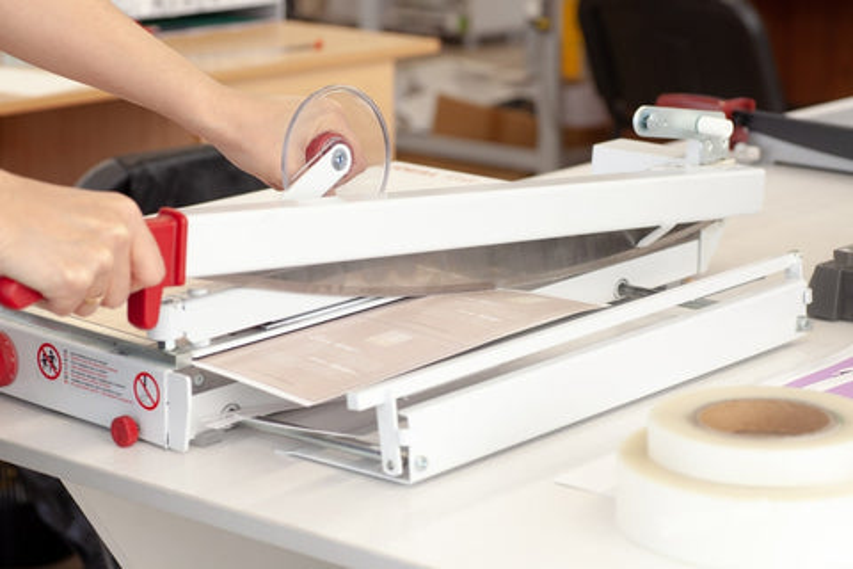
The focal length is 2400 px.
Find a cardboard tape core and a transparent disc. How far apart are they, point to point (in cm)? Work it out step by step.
Cardboard tape core: pixel (765, 416), depth ≈ 140.2 cm
Transparent disc: pixel (342, 130), depth ≈ 167.5 cm
Difference in the image plane ≈ 31.6 cm
Depth difference = 167.5 - 140.2 = 27.3 cm
Total distance = √(difference in the image plane² + depth difference²) = √(31.6² + 27.3²) = 41.8 cm
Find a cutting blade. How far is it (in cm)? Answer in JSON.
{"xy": [466, 267], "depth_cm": 164.2}
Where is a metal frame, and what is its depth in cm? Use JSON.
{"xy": [571, 372], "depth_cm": 155.0}
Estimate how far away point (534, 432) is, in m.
1.54
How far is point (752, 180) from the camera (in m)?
1.76
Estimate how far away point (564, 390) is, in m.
1.55
